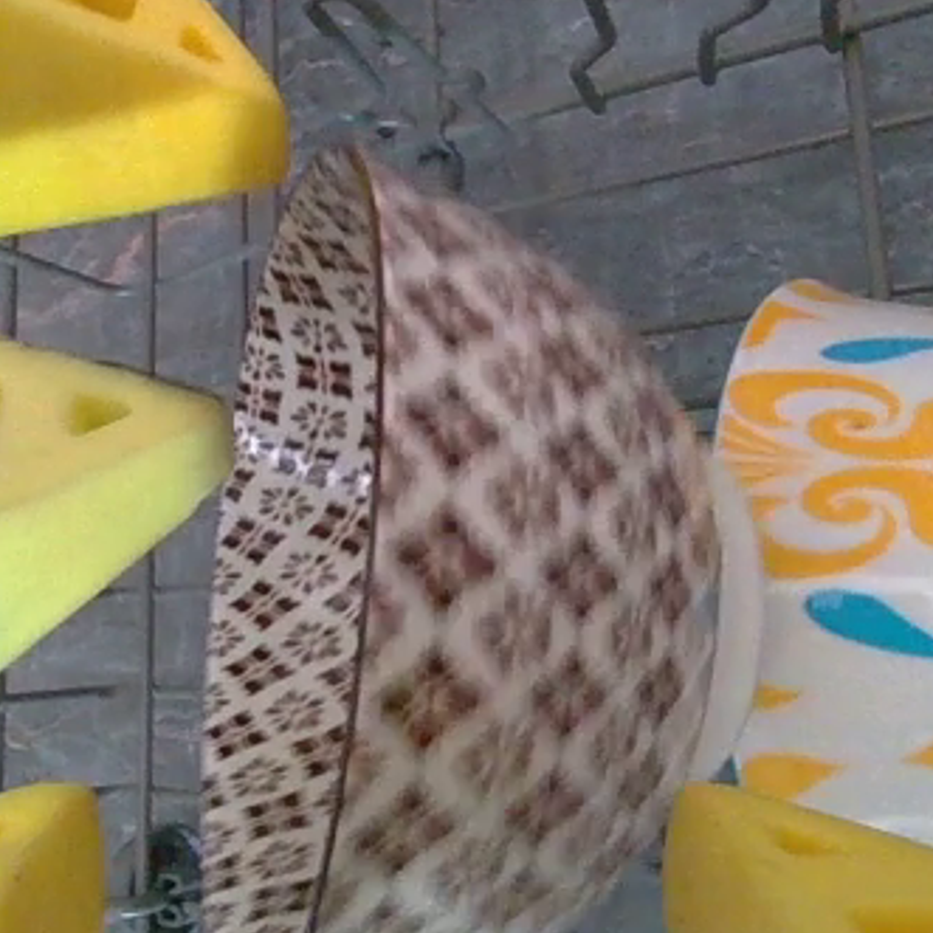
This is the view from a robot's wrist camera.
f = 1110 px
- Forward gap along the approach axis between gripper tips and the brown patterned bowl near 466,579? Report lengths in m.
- Something like 0.017 m.
